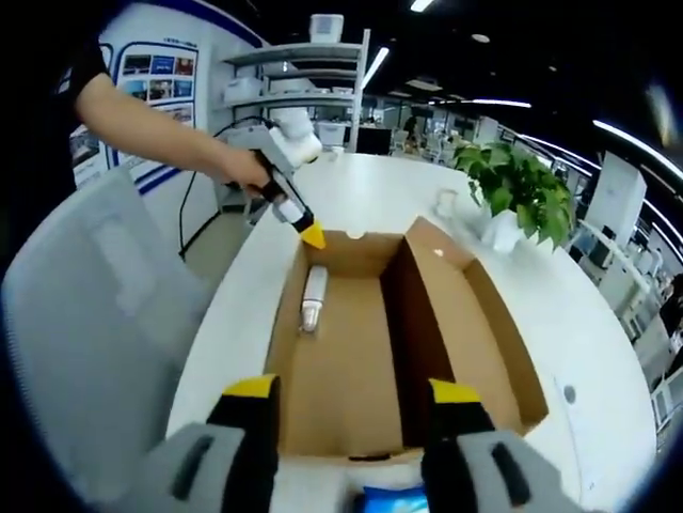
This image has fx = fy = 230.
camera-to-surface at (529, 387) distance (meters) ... 0.19
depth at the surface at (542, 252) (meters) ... 0.59
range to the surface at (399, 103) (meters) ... 4.61
